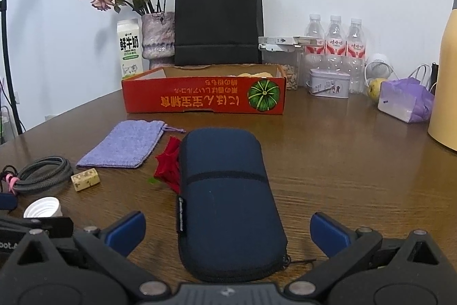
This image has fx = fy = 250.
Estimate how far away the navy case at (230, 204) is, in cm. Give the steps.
Physical size ≈ 6.9 cm
Endpoints: (177, 208), (274, 201)
Apparent size = √((274 - 177)² + (208 - 201)²) = 97 px
Distance = focal length · physical size / apparent size = 250 · 6.9 / 97 = 17.8 cm
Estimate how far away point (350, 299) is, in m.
0.05
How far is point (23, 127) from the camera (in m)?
1.31
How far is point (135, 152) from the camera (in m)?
0.32
